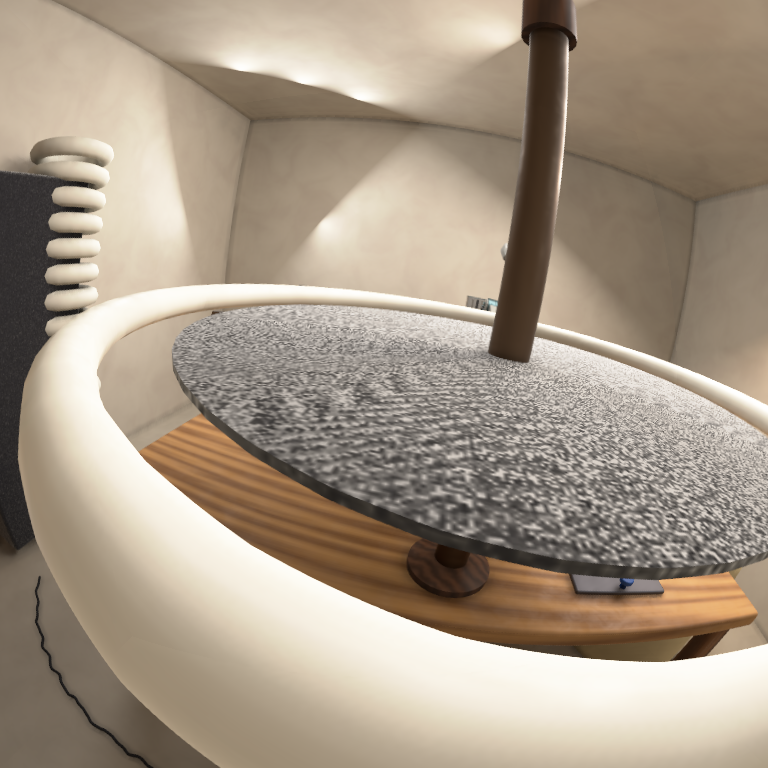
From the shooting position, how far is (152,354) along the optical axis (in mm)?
2448

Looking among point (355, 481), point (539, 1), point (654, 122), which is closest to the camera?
point (355, 481)

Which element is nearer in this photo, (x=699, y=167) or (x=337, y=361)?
(x=337, y=361)

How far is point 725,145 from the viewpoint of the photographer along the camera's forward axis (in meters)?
1.30

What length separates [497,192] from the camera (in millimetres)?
2691

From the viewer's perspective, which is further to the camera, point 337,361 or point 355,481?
point 337,361

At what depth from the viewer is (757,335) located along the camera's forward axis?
1.64m

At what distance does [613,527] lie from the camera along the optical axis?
6.47 inches

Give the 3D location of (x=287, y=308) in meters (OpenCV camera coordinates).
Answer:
(-0.212, -0.166, 0.790)

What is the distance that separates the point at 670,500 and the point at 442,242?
2970mm

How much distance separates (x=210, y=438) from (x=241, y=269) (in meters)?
2.51

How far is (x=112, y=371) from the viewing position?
2047 mm

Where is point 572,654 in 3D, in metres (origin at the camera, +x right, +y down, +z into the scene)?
(0.809, 1.161, 1.162)

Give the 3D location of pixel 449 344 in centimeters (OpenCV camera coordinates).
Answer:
(11.4, -6.9, 64.1)

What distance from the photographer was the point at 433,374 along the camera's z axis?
419mm

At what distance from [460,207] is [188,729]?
10.475 feet

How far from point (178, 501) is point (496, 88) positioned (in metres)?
2.69

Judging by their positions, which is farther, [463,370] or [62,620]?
[62,620]

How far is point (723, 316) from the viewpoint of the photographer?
2.04m

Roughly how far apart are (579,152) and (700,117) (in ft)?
4.25

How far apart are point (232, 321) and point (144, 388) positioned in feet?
7.99

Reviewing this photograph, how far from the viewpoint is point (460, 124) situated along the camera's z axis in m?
2.51

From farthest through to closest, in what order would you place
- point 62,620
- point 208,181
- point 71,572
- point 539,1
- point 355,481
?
point 208,181, point 62,620, point 539,1, point 355,481, point 71,572
